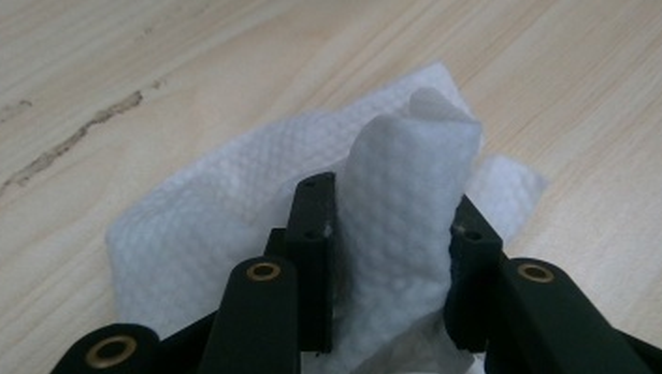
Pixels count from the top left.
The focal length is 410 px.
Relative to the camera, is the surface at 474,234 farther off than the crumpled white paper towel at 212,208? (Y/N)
N
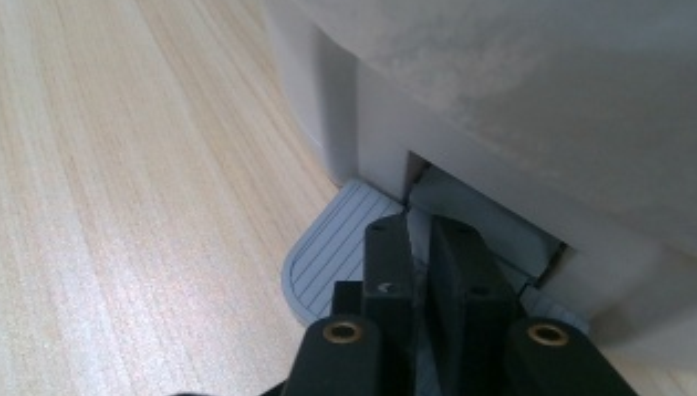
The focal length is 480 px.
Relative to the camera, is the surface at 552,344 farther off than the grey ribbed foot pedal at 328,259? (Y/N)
N
